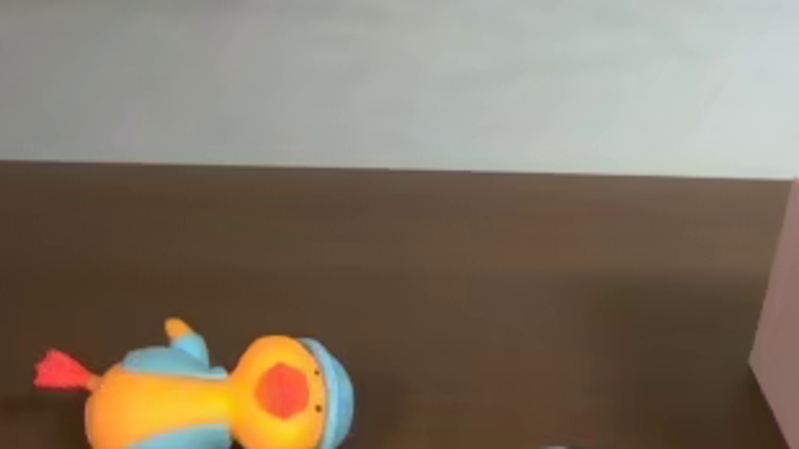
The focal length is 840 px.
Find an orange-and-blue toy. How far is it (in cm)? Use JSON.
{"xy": [171, 406], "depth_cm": 31.2}
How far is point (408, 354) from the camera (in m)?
0.42
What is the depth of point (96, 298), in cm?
45.9
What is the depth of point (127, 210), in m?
0.55
